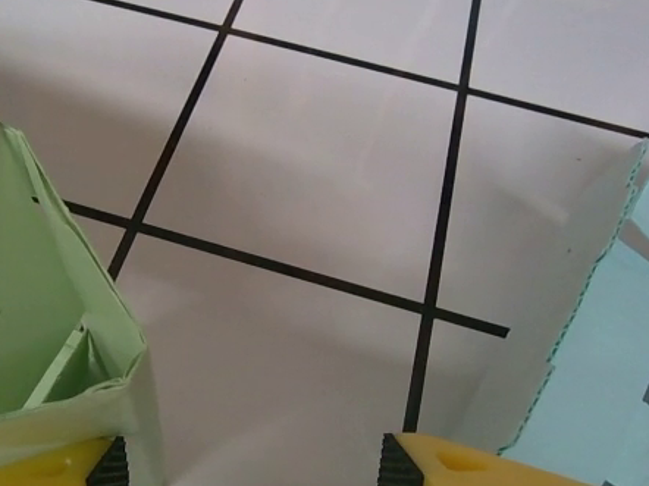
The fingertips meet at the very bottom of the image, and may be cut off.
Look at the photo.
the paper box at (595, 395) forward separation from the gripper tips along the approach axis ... 0.06 m
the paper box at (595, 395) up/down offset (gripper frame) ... down 0.04 m
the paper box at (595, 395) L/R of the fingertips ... right
